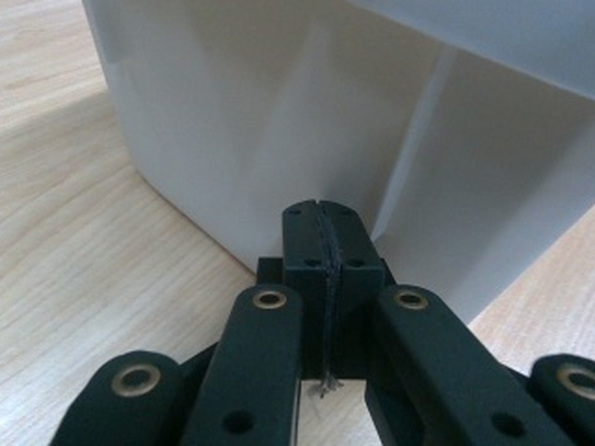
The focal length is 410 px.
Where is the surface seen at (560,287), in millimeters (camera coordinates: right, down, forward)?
(113, 28, 178)

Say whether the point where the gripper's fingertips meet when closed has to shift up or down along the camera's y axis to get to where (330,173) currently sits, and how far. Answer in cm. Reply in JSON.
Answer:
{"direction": "up", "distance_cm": 1.9}

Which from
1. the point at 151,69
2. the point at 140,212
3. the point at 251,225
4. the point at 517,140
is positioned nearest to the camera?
the point at 517,140

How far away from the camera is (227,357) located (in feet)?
0.192

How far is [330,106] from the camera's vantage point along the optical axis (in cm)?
8.4

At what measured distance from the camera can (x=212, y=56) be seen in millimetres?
108

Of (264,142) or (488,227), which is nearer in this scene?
(488,227)

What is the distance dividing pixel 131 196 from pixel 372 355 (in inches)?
5.74

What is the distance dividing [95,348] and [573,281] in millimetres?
197

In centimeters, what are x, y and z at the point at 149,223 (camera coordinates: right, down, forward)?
(-6.5, 0.0, 17.6)

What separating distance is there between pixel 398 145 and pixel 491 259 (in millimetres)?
30

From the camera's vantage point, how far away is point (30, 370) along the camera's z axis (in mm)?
130

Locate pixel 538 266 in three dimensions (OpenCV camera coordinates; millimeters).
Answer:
(107, 20, 184)

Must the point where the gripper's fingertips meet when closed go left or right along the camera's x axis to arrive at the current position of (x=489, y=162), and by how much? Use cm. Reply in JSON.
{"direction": "right", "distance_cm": 2.9}

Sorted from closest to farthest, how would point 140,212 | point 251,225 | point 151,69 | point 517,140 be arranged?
point 517,140 → point 151,69 → point 251,225 → point 140,212

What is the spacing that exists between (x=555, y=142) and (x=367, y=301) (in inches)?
1.62

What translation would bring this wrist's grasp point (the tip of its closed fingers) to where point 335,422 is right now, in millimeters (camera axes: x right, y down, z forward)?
(8, 57, 17)

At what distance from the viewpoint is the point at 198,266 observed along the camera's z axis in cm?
16.4

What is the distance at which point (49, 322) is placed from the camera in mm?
142

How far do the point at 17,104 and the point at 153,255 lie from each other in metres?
0.139

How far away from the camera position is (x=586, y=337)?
6.42 inches

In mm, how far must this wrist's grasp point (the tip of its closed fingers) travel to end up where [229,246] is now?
61

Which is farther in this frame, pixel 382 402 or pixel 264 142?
pixel 264 142

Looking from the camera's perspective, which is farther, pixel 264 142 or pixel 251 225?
pixel 251 225

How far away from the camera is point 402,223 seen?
3.60 inches

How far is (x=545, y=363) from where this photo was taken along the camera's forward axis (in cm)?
6.1
